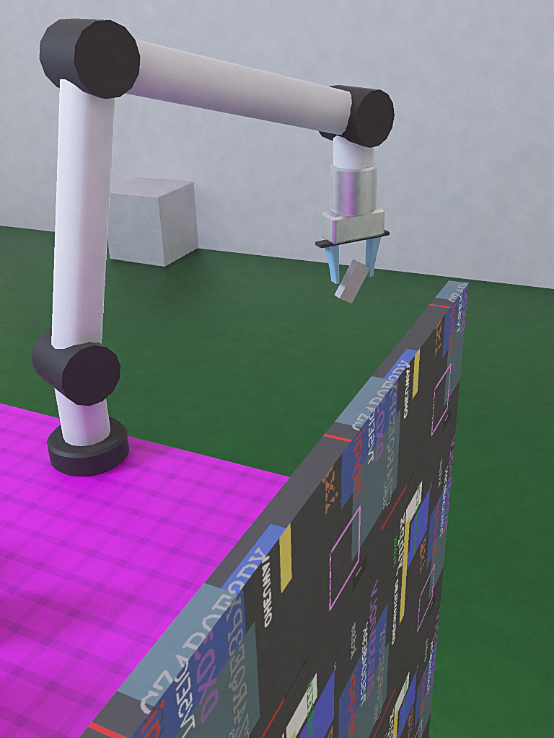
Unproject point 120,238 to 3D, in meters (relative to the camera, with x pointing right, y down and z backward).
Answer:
(-0.740, -0.617, -3.719)

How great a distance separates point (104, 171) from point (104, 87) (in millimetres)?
92

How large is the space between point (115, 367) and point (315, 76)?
2673mm

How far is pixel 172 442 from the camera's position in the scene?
2288 mm

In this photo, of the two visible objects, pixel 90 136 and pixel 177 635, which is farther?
pixel 90 136

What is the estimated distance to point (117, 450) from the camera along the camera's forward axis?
3.323 feet

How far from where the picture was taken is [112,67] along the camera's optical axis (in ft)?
2.766

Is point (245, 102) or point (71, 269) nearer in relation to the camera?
point (71, 269)

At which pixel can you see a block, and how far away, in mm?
[352,281], 1251 mm

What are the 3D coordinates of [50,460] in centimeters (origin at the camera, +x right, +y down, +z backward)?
(-29.8, 12.1, -103.1)

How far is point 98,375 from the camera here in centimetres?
96.3

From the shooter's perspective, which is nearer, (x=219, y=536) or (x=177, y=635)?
(x=177, y=635)

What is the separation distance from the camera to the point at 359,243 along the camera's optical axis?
3.559 m

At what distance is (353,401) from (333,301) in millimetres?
2677

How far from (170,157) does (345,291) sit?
2734mm

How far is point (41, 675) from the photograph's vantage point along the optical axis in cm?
71.9

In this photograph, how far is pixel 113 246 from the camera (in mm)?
3759

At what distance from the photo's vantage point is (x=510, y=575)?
5.744 ft
